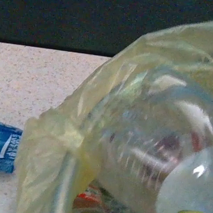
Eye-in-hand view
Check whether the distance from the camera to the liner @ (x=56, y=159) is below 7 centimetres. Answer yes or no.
No

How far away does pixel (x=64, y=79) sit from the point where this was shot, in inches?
19.9 inches

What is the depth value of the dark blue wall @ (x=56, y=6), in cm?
45.5 centimetres

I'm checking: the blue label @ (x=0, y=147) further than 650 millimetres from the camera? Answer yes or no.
No

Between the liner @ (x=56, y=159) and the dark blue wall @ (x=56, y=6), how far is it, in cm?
38.7 centimetres

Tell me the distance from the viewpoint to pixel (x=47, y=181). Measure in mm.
116 millimetres

